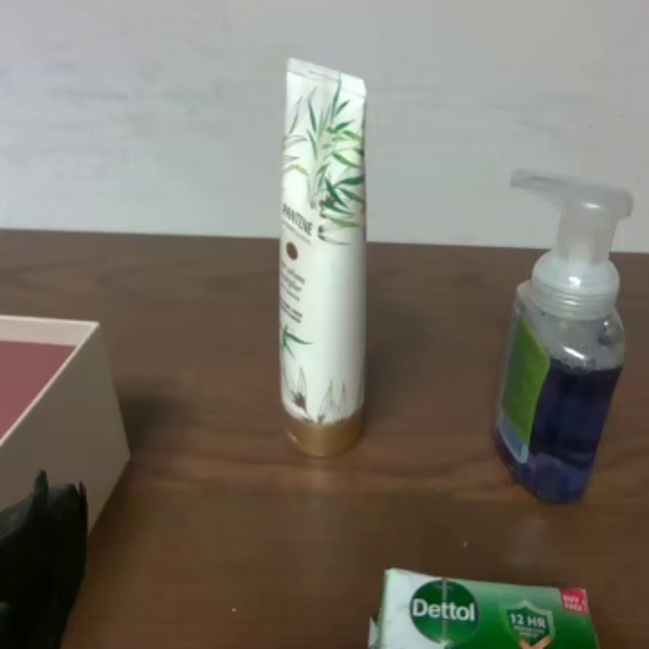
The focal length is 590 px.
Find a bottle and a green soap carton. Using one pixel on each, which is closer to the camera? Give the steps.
Bottle: at (565, 334), depth ≈ 28.0 cm
Green soap carton: at (440, 612), depth ≈ 23.0 cm
Compare the depths: 23.0 < 28.0
Answer: green soap carton
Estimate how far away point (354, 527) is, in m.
0.30
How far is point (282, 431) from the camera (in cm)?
36.2
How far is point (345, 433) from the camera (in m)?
0.34
